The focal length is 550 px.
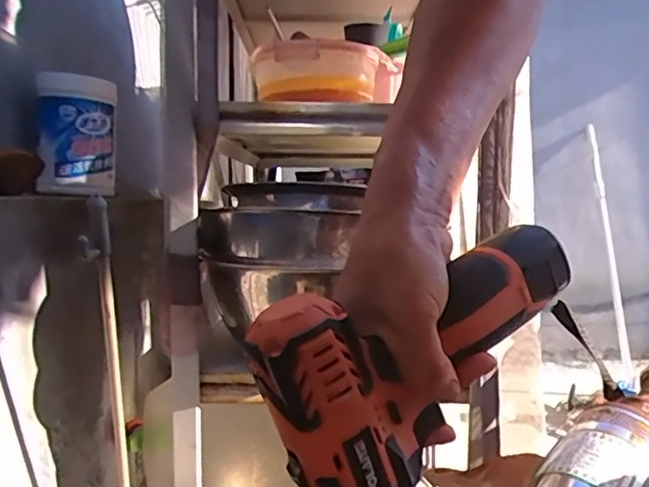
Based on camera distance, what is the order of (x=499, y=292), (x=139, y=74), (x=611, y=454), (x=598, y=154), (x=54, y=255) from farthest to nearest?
(x=598, y=154)
(x=139, y=74)
(x=54, y=255)
(x=611, y=454)
(x=499, y=292)

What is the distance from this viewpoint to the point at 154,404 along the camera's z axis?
69.9cm

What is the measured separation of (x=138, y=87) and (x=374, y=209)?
1176mm

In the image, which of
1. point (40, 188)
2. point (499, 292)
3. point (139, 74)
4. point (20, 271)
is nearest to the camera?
point (499, 292)

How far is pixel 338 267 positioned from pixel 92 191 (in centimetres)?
40.8

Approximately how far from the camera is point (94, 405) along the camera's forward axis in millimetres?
709

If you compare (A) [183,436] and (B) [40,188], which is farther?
(B) [40,188]

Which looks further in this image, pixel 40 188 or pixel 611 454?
pixel 40 188

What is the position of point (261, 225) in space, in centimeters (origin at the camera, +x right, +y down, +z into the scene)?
(-6.7, -2.0, 58.5)

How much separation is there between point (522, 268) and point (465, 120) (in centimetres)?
10.0

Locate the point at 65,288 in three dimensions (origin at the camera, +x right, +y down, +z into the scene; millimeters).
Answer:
(-304, 53, 645)

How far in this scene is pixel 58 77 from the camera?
29.45 inches

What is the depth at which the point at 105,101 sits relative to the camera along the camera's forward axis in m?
0.796

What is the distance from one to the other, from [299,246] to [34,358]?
0.294 metres

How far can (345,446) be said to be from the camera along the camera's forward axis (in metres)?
0.256

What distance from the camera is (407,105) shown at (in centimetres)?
34.1

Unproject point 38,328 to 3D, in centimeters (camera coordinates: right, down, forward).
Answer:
(-30.0, 8.9, 57.7)

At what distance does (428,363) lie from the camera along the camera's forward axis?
271 millimetres

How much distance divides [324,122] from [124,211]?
39.2 centimetres

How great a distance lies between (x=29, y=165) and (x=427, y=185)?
0.502 m

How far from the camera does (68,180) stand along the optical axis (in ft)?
2.440

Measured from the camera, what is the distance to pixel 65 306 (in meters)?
0.649
